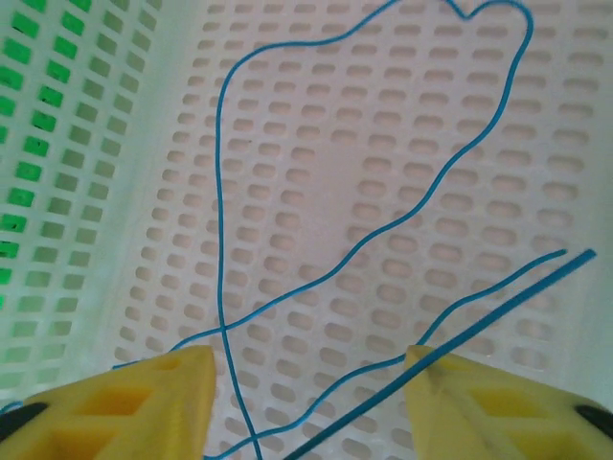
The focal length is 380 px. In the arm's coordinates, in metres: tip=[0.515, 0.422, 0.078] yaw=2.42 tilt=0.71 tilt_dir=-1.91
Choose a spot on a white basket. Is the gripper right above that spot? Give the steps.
White basket: pixel (316, 144)
Going straight down, the gripper lands at: (349, 344)
Gap right in the picture ≈ -0.013 m
Gap up in the picture ≈ 0.079 m
Picture right, in the arm's axes = (cos(yaw), sin(yaw)) = (cos(2.42), sin(2.42)) = (-0.751, 0.661)
Picture up, in the arm's axes = (-sin(yaw), cos(yaw)) = (-0.661, -0.751)
Move = gap right × picture right + gap up × picture up = -0.013 × (-0.751, 0.661) + 0.079 × (-0.661, -0.751) = (-0.042, -0.068) m
Target = tip + move = (0.515, 0.422) + (-0.042, -0.068) = (0.473, 0.354) m
Length of the move = √((-0.042)² + (-0.068)²) = 0.080 m
Lined up (within 0.02 m)? 0.080 ≥ 0.02, so no
